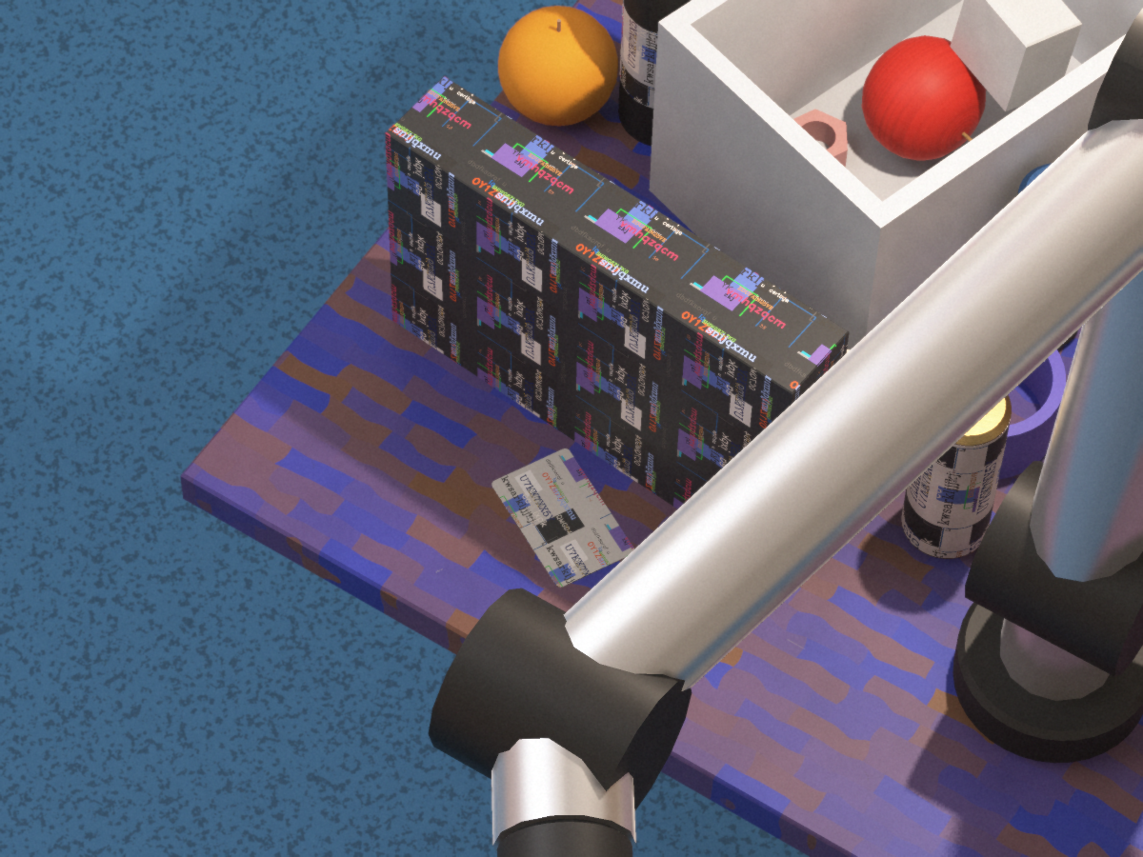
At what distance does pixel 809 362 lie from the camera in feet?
7.177

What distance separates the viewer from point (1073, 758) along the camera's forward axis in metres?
2.261

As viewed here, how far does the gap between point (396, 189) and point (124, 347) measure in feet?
4.033

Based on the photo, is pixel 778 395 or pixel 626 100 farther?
pixel 626 100

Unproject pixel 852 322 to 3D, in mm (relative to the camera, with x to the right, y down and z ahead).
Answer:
(171, -65, 2367)

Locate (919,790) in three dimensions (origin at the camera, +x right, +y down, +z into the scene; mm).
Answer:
(203, 211, 2257)

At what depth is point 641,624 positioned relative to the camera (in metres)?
1.861

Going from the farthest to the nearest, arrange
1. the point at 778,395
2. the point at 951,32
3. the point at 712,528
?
the point at 951,32, the point at 778,395, the point at 712,528

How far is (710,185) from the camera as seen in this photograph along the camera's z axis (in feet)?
7.936

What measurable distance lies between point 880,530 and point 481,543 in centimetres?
24.2

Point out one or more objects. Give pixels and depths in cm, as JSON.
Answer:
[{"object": "card", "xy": [563, 517], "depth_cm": 235.5}, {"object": "block", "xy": [1015, 46], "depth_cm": 239.6}]

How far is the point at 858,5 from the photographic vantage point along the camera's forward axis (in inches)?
97.80

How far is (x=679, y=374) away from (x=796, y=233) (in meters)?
0.164

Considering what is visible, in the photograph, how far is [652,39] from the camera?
2423mm

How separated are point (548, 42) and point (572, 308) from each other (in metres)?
0.264

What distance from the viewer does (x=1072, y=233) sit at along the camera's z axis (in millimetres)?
1869

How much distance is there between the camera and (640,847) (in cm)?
323.2

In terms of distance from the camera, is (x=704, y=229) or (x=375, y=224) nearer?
(x=704, y=229)
